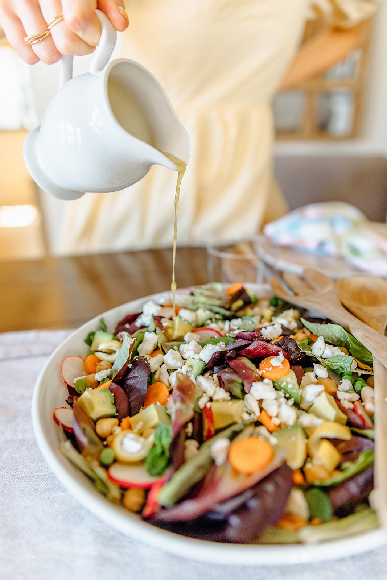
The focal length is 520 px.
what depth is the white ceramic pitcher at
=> 339 mm.
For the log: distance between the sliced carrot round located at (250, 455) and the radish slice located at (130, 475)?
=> 69 mm.
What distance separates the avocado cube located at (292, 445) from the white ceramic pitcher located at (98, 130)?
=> 230 mm.
